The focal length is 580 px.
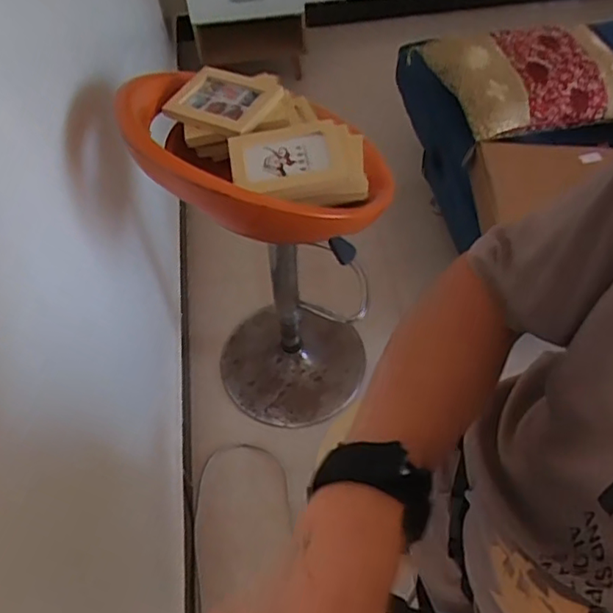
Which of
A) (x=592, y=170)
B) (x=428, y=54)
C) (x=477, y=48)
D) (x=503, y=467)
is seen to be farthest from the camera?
(x=428, y=54)

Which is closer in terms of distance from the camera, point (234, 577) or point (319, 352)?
point (234, 577)

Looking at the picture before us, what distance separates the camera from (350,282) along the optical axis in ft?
5.90

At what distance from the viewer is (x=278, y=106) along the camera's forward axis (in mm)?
937

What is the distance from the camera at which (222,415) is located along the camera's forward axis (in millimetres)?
1458

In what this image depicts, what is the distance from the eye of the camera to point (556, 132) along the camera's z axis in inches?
54.26

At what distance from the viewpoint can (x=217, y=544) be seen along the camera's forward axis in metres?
1.39

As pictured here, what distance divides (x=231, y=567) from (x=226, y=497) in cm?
16.2

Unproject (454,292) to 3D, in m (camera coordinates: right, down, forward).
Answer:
(0.087, -0.008, 0.344)

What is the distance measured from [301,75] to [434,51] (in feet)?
3.49

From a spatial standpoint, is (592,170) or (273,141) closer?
(273,141)

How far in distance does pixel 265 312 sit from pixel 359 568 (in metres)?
1.42

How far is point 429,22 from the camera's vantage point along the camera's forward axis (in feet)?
7.73

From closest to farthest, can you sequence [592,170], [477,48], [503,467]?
[503,467], [592,170], [477,48]

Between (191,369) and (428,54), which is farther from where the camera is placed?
(428,54)

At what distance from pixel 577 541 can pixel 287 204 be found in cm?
57.8

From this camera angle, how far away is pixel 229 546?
4.558 ft

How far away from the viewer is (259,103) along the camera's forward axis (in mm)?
937

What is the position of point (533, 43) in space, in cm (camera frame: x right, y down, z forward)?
(54.7, -63.1, 140.2)

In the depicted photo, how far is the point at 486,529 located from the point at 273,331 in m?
1.24

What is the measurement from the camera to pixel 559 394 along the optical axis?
324 millimetres

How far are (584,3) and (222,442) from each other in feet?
7.12

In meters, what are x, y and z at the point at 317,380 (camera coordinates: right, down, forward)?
(0.027, 0.187, 1.480)
